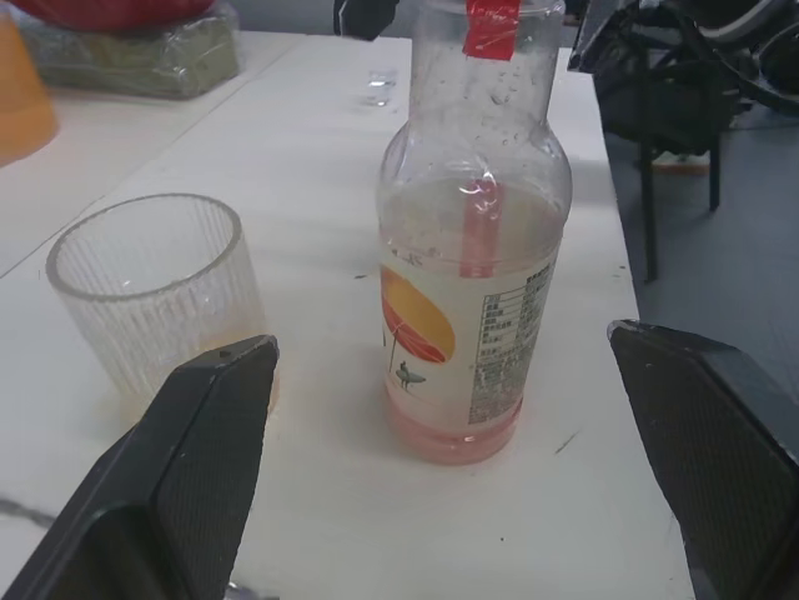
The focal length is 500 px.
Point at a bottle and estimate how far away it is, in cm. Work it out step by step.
Position in the image: (476, 174)
Opposite edges: (380, 231), (562, 231)
Apparent span = 562 − 380 = 182 px
Physical span ≈ 5.6 cm
Distance from the camera = focal length × physical span / apparent span = 500 × 5.6 / 182 = 15.4 cm
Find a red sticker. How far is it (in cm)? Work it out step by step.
Position in the image: (492, 18)
Opposite edges: (469, 27), (516, 30)
Apparent span = √((516 − 469)² + (30 − 27)²) = 47 px
Physical span ≈ 1.2 cm
Distance from the camera = focal length × physical span / apparent span = 500 × 1.2 / 47 = 12.8 cm
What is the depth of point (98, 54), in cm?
49.4
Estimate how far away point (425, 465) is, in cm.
21.2
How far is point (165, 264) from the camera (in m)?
0.213
